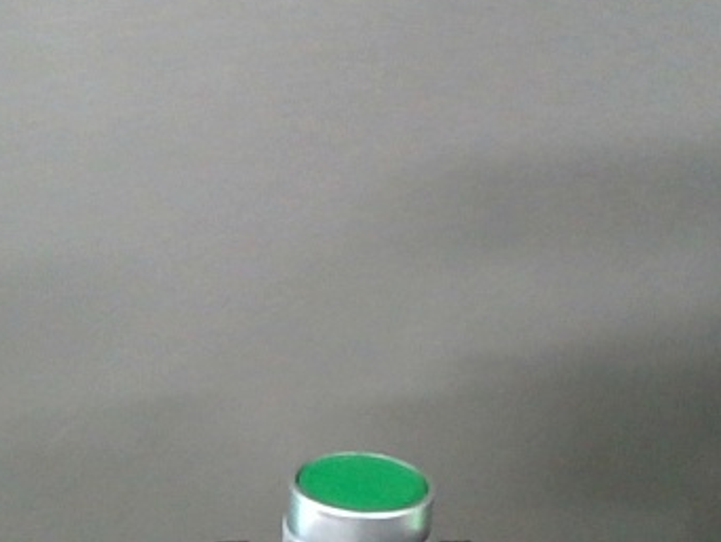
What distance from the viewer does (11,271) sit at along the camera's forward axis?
28.9 cm

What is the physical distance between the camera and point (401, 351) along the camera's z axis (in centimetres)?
28.9

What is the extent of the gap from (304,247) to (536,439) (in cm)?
11.0

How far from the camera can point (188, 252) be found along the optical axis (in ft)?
0.932

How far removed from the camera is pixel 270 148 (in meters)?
0.274

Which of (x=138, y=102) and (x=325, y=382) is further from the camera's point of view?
(x=325, y=382)

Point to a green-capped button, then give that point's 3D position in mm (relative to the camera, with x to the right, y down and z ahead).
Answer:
(359, 526), at (0, 43, 137)

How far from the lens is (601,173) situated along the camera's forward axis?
0.887ft

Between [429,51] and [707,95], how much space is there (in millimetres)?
91

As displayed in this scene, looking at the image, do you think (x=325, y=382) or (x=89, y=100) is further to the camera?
(x=325, y=382)

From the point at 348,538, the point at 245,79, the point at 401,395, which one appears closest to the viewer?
the point at 348,538

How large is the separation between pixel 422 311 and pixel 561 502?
0.093 meters

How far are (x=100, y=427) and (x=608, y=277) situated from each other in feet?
0.627

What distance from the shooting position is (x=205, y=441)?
302 millimetres

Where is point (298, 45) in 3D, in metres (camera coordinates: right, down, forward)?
(-0.020, -0.072, 0.265)

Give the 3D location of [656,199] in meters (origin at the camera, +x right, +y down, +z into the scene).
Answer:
(0.099, -0.024, 0.271)

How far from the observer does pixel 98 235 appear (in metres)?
0.284

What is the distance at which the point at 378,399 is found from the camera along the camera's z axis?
0.965 feet
